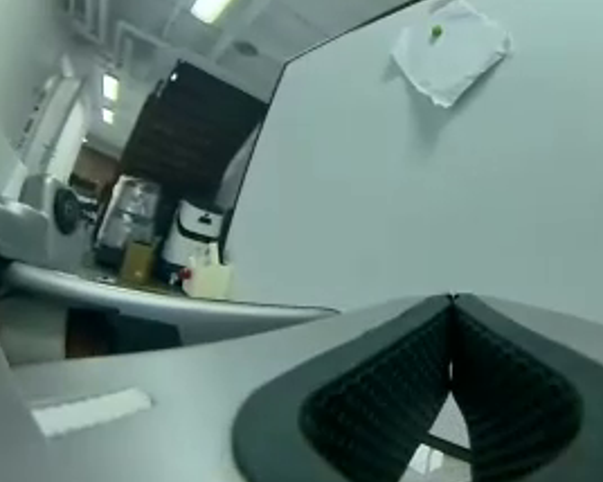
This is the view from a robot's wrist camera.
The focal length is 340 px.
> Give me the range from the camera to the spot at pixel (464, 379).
10.7 cm.
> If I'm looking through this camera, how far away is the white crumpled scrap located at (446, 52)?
50.6 cm.
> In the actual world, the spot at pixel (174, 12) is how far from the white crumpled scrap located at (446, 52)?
325.9 cm.
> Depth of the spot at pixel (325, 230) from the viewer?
70.5 cm.
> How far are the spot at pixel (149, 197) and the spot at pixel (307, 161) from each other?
403.5 cm.
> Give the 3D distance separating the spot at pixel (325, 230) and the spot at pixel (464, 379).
60.2 cm.
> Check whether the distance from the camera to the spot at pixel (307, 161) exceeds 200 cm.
No.
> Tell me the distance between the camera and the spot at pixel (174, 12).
285.8 cm.
